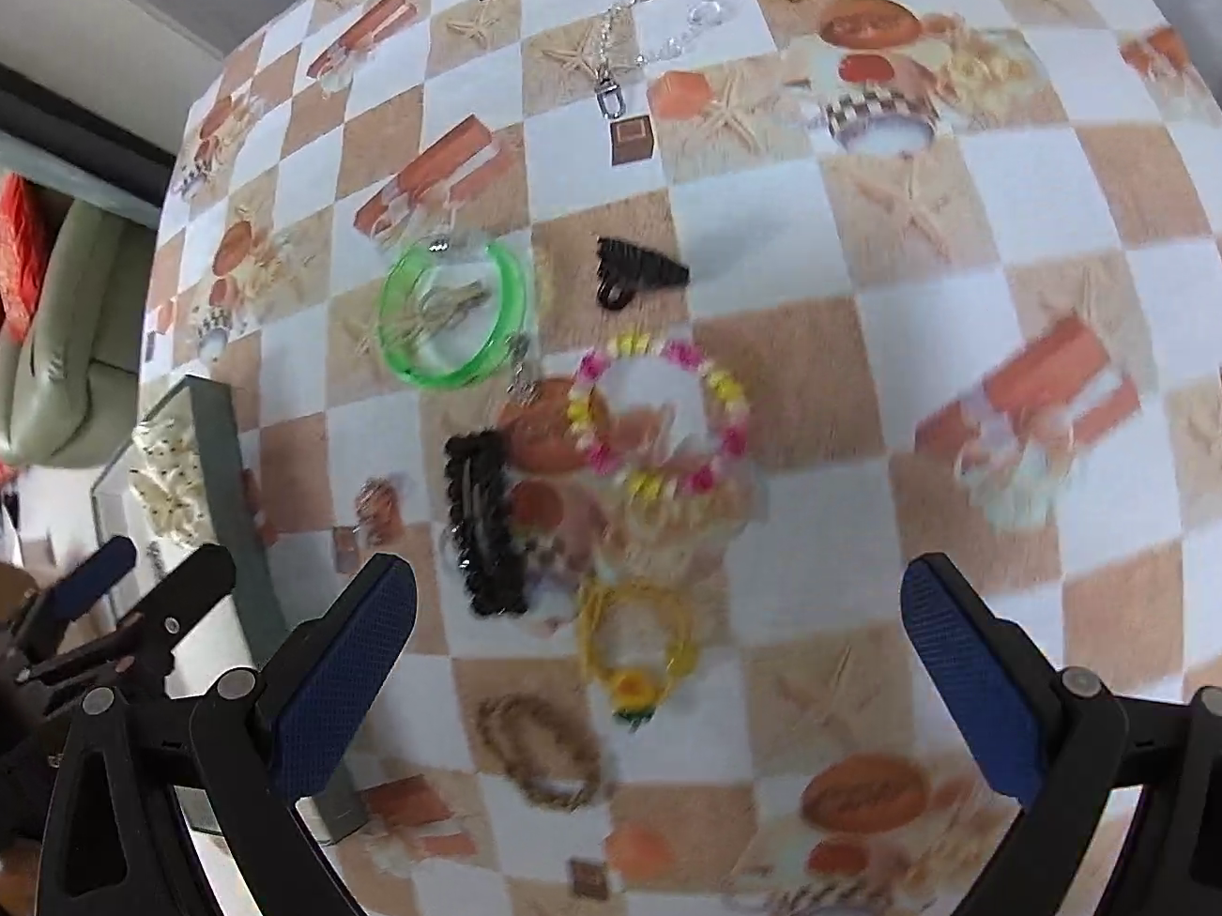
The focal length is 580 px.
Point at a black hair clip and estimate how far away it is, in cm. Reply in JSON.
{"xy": [627, 269], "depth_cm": 22.5}
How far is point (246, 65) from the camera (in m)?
0.368
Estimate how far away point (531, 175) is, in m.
0.263
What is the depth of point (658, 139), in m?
0.249
